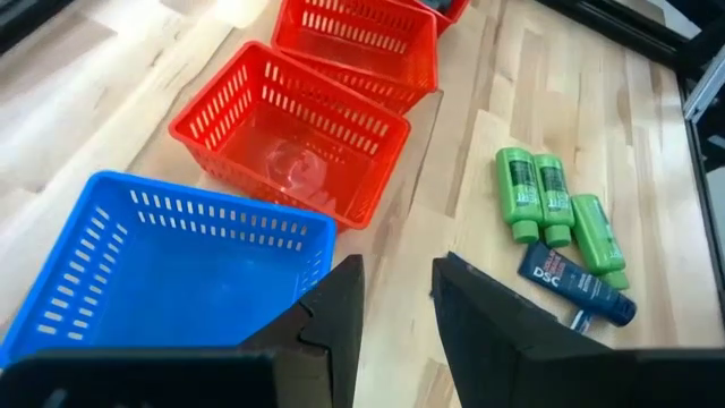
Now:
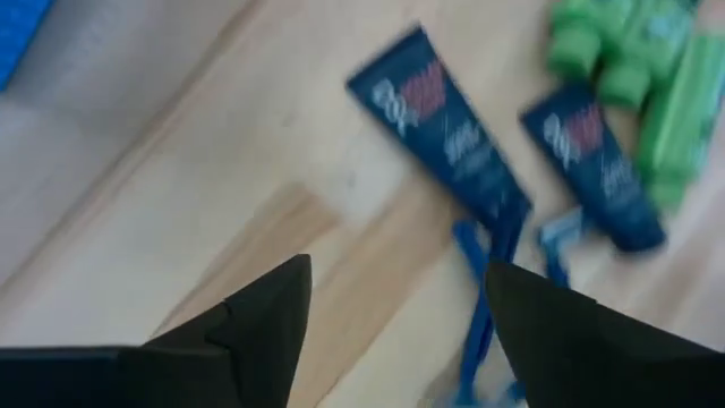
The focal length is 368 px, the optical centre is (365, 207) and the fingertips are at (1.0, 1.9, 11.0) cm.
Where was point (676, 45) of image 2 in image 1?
[568, 207]
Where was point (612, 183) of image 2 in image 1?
[584, 283]
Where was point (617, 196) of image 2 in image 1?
[592, 290]
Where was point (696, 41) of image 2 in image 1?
[575, 200]
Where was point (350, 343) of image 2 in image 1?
out of view
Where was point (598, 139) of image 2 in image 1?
[563, 266]
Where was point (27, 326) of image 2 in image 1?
out of view
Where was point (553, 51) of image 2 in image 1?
[515, 234]
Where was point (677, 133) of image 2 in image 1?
[599, 246]
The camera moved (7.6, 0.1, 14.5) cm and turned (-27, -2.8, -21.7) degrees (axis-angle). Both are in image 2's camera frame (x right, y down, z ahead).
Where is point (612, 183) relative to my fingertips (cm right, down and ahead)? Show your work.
Same point in image 1: (584, 283)
Lens distortion: small
Without the rotation = (584, 283) rotated by (27, 2.8, 21.7) degrees = (589, 190)
Shift in x = 589 - 612 = -23 px
Pixels from centre = 589 - 365 = 224 px
Depth = (focal length * move right - pixels from centre * move ahead) / shift = (368 * 7.6 - 224 * 14.5) / (-23) = (2796.8 - 3248) / (-23) = -451.2 / (-23) = 19.6 cm
Right of the camera = (x - centre x) * depth / focal length = (612 - 365) * 19.6 / 368 = 13.2 cm
Down from the camera = (y - centre y) * depth / focal length = (183 - 207) * 19.6 / 368 = -1.3 cm
Offset = (right, down, depth) - fingertips = (13.2, -1.3, 19.6) - (1.0, 1.9, 11.0) = (12.2, -3.2, 8.6) cm
Between the fingers? no
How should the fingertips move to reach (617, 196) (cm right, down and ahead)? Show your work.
Same point in image 1: (592, 290)
Lens distortion: small
Without the rotation = (592, 290) rotated by (27, 2.8, 21.7) degrees = (592, 199)
Shift in x = 592 - 617 = -25 px
Pixels from centre = 592 - 365 = 227 px
Depth = (focal length * move right - pixels from centre * move ahead) / shift = (368 * 7.6 - 227 * 14.5) / (-25) = (2796.8 - 3291.5) / (-25) = -494.7 / (-25) = 19.8 cm
Right of the camera ~ 13.7 cm
Down from the camera ~ -0.6 cm
Offset = (right, down, depth) - fingertips = (13.7, -0.6, 19.8) - (1.0, 1.9, 11.0) = (12.7, -2.5, 8.8) cm
Between the fingers? no
